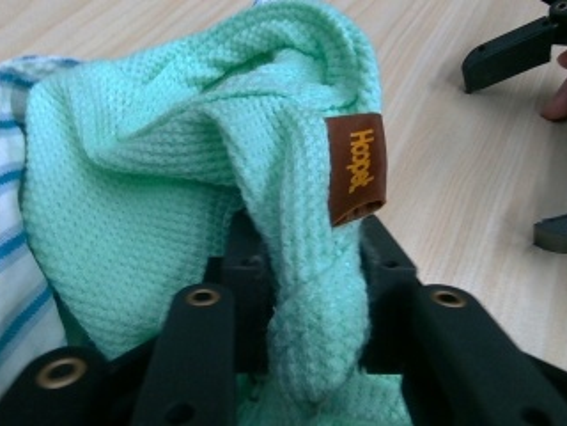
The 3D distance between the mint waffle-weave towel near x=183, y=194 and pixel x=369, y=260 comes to 5.4 centimetres.
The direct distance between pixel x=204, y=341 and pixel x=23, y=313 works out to 5.7 centimetres.
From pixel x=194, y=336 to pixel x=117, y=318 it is 4.3 centimetres.
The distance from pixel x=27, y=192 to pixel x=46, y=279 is 2.5 centimetres.
